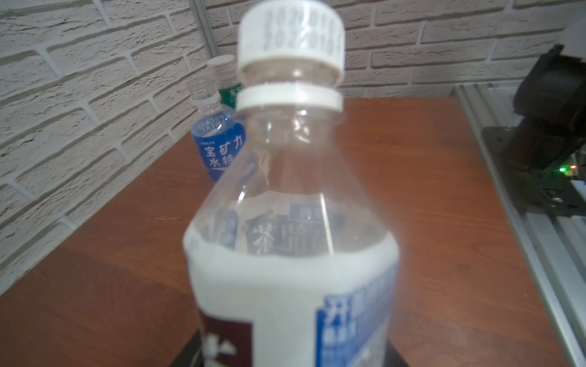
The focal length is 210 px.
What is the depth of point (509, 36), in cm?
45.8
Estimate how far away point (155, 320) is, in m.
0.265
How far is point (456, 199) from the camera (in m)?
0.315
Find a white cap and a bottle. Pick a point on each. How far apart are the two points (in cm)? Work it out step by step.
White cap: pixel (285, 28), depth ≈ 5.5 cm
Bottle: pixel (218, 134), depth ≈ 23.2 cm
Gap in the image plane ≈ 8.0 cm
Depth gap = 23.2 - 5.5 = 17.7 cm
Straight-line distance = sqrt(gap in the image plane^2 + depth gap^2) = sqrt(8.0^2 + 17.7^2) = 19.4 cm
